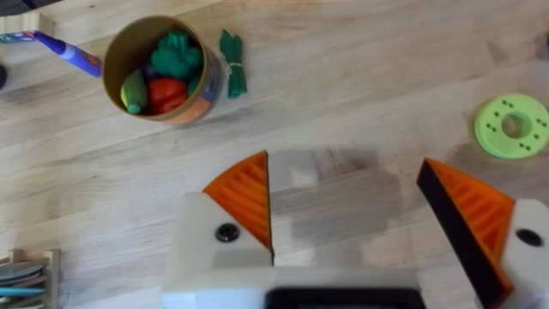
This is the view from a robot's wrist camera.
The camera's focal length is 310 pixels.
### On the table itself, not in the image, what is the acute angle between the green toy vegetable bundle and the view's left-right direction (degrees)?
about 84°

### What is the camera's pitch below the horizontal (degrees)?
about 82°

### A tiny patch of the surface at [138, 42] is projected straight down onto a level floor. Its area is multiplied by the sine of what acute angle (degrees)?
about 11°

